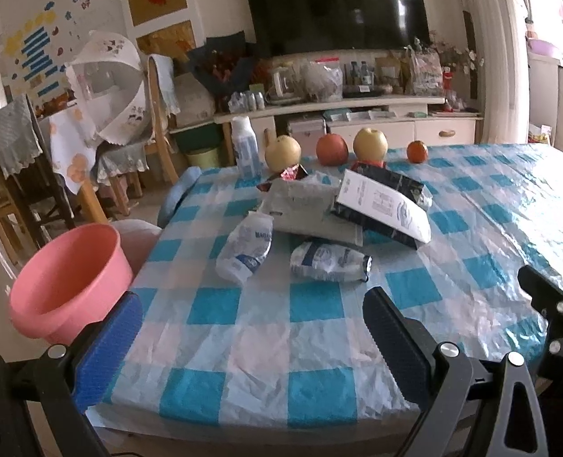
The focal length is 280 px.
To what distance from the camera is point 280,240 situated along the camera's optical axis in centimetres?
38.3

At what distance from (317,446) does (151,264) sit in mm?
321

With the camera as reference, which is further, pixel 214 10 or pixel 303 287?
pixel 214 10

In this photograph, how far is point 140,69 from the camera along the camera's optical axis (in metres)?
1.115

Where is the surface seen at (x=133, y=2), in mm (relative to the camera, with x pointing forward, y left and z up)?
(1186, 965, 1559)

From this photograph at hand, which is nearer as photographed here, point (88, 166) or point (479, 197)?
point (479, 197)

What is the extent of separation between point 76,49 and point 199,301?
2.307m

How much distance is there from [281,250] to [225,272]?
0.092 metres

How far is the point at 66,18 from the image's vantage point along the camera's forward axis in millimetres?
1146

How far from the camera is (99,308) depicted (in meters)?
0.270

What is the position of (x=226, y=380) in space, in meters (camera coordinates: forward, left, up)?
(0.212, 0.045, -0.135)

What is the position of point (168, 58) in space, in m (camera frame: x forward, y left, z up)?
(1.341, 0.668, 1.045)

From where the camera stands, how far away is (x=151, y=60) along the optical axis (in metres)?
1.103

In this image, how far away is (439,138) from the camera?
4.928 ft

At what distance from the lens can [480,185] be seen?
0.433 m

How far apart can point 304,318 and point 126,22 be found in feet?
6.906

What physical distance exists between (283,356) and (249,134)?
44.3 cm

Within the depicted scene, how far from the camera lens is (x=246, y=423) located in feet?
0.583

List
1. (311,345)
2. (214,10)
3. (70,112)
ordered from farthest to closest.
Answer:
(214,10)
(70,112)
(311,345)

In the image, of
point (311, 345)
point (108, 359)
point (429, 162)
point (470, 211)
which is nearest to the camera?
point (108, 359)

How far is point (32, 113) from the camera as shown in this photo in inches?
30.48

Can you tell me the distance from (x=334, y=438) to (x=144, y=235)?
0.430 m

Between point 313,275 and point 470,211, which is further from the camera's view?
point 470,211
